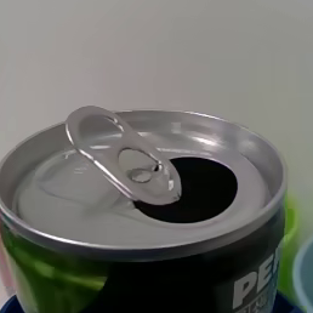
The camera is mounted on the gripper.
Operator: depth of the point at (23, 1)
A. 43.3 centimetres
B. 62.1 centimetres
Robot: B. 62.1 centimetres
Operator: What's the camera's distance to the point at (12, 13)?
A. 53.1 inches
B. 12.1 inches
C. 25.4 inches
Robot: C. 25.4 inches
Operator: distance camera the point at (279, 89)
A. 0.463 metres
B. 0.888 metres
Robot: A. 0.463 metres
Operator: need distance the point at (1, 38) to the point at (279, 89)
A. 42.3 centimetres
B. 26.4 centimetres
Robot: A. 42.3 centimetres
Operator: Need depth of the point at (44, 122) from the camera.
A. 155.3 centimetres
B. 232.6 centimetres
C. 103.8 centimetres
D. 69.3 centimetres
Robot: D. 69.3 centimetres
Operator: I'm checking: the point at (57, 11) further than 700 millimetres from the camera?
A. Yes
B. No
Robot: B. No
